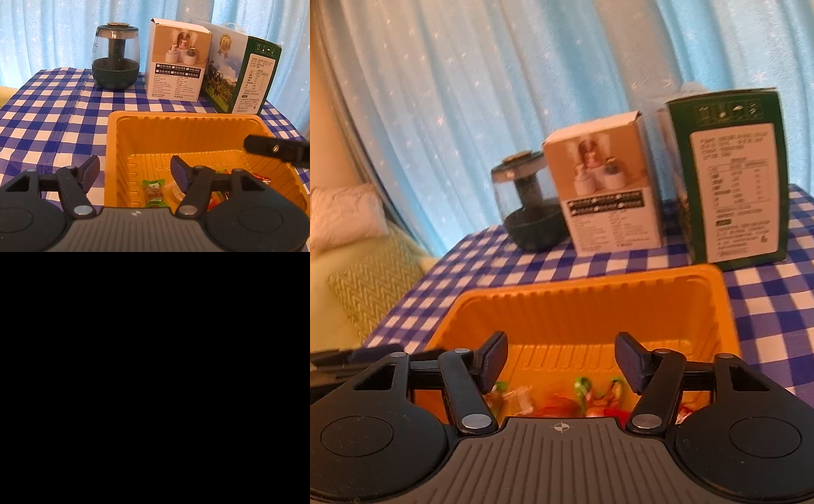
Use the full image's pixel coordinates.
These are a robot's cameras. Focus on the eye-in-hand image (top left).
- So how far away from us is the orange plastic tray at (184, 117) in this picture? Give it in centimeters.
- Roughly 26.7 cm.
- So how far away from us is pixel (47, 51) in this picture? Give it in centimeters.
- Roughly 68.9 cm.
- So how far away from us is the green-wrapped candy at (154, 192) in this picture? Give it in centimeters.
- Roughly 21.9 cm.
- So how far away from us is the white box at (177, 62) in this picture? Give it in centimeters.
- Roughly 39.1 cm.
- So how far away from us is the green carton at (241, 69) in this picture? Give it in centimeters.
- Roughly 33.3 cm.
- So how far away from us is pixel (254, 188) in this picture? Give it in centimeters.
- Roughly 7.8 cm.
